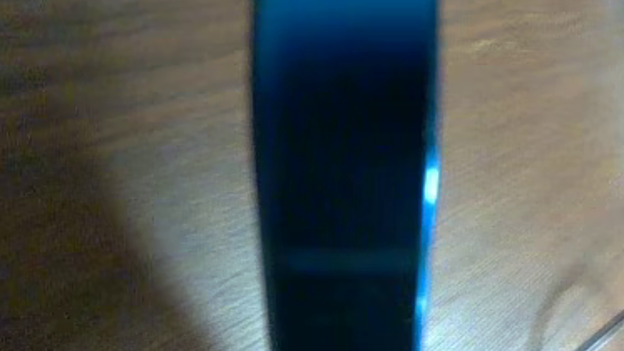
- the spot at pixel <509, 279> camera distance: 24 centimetres
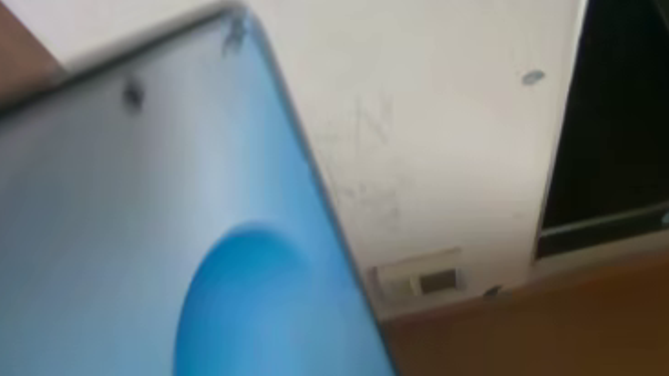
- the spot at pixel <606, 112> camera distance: 61 centimetres
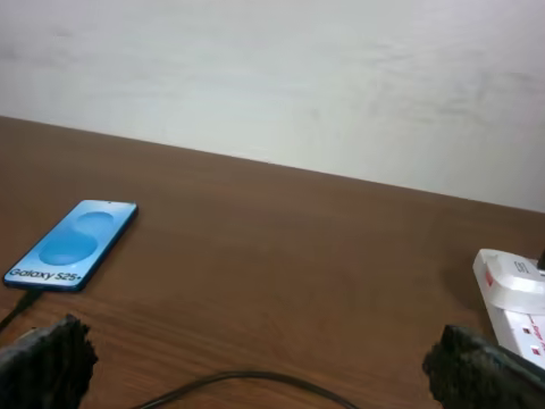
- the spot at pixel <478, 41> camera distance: 49 centimetres
